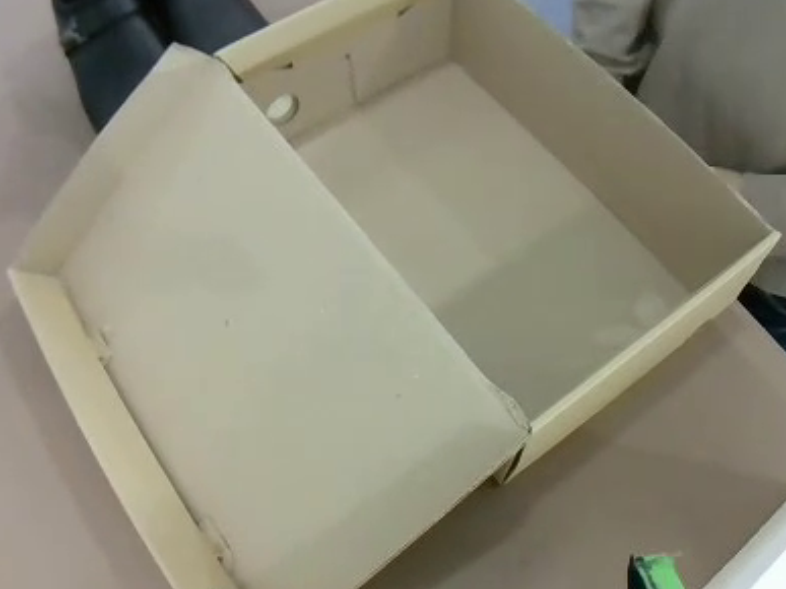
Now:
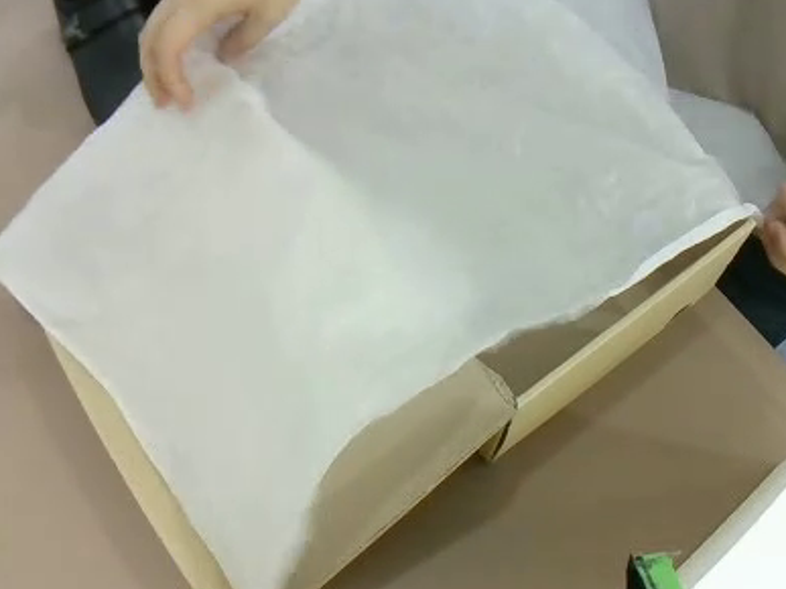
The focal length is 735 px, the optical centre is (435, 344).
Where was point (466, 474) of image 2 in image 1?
[478, 499]
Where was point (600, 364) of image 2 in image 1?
[618, 383]
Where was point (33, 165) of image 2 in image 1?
[31, 173]
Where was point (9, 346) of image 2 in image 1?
[5, 360]
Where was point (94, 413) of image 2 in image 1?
[91, 432]
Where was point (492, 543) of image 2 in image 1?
[505, 568]
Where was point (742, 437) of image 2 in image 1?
[763, 456]
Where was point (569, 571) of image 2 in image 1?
out of view
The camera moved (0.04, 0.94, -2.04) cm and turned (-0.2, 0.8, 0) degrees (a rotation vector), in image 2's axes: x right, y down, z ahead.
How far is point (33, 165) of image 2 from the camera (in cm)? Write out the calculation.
Same point in image 1: (31, 173)
Lens distortion: too large to triangulate
Depth ≈ 58.0 cm
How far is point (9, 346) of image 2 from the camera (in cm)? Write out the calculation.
Same point in image 1: (5, 360)
Lens distortion: too large to triangulate
Depth ≈ 50.9 cm
